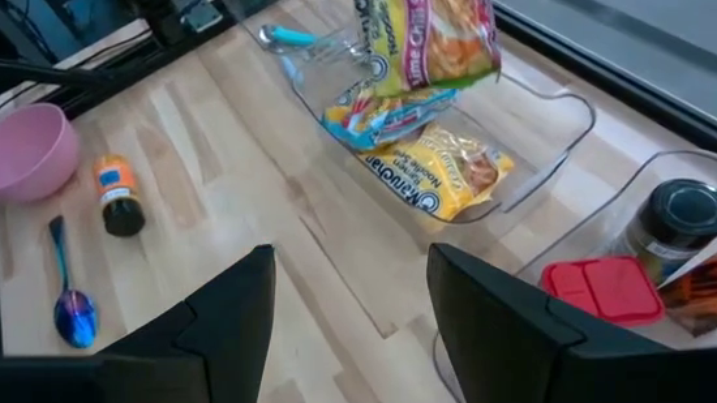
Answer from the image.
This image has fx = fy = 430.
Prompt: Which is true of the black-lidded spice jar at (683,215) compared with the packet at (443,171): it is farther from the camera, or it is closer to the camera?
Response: Closer.

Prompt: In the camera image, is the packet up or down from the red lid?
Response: Up.

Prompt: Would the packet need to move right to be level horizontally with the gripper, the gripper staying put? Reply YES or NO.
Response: NO.

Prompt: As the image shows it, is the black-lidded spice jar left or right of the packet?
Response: Right.

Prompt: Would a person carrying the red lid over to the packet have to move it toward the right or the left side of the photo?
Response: Left.

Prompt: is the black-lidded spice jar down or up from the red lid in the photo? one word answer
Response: Up.

